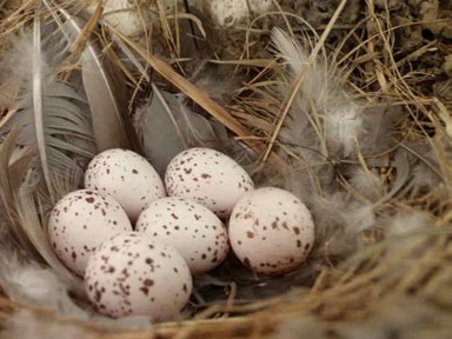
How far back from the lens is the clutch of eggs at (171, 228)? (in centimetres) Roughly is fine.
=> 16 cm.
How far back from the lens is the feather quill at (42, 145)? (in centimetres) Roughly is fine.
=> 18 cm.
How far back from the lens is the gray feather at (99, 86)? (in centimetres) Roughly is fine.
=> 18 cm.
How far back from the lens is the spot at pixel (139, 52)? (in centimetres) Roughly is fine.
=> 19 cm.
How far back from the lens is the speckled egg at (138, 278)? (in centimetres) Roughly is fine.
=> 15 cm.
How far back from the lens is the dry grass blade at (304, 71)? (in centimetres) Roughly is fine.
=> 18 cm.
